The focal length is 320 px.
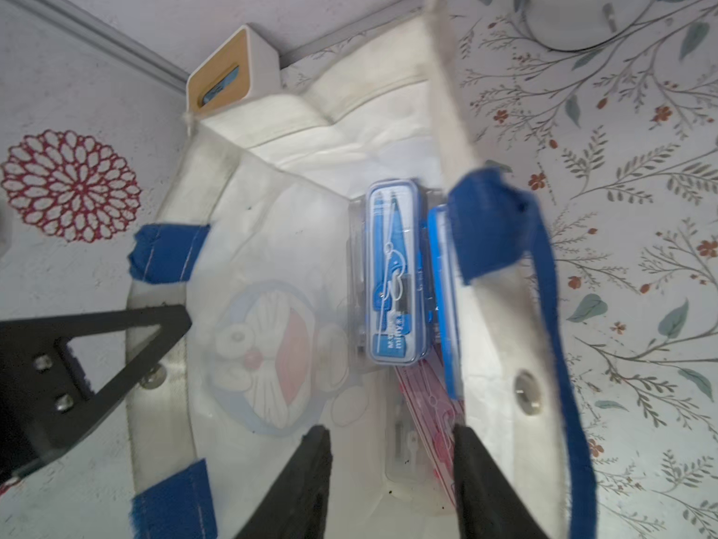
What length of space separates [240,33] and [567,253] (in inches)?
22.67

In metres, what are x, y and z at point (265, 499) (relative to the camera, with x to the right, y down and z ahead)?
(-0.019, 0.046, 0.069)

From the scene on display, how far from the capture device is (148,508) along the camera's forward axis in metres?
0.176

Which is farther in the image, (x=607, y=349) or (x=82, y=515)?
(x=82, y=515)

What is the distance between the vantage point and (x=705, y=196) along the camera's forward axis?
0.750 ft

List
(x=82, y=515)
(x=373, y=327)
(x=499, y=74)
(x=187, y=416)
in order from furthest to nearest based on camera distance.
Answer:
(x=82, y=515) → (x=499, y=74) → (x=373, y=327) → (x=187, y=416)

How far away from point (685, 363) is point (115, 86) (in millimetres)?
880

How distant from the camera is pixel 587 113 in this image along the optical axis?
283 millimetres

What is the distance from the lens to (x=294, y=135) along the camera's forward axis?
0.616ft

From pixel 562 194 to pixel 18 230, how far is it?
0.738m

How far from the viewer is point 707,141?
0.230 m

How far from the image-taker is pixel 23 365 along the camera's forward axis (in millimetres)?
160

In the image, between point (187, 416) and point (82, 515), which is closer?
point (187, 416)

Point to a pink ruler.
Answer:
[426,406]

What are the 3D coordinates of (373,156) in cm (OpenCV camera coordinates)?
(1.0, -6.7, 19.9)

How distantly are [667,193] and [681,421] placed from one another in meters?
0.177

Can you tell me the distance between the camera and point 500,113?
1.088ft

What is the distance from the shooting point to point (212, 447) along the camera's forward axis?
21.3cm
